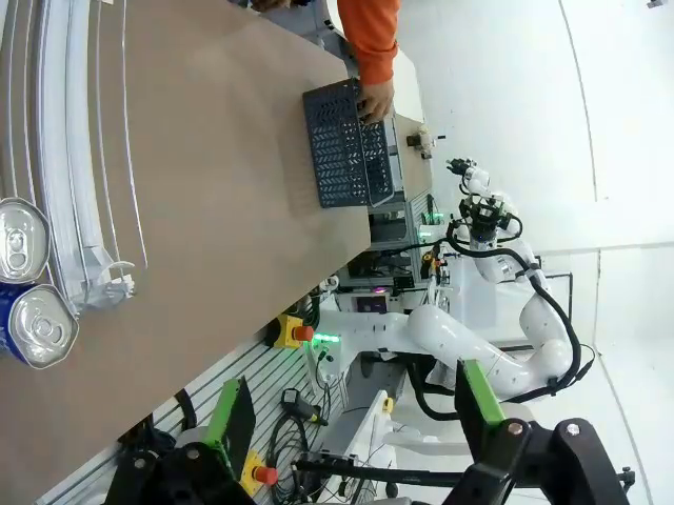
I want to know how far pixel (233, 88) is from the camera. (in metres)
0.580 m
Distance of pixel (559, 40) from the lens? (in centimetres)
324.0 cm
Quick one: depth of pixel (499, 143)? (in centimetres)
383.1 cm
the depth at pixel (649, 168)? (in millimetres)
3079 mm
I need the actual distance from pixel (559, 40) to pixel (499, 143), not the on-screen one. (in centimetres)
149.7 cm
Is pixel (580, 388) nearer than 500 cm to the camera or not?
Yes
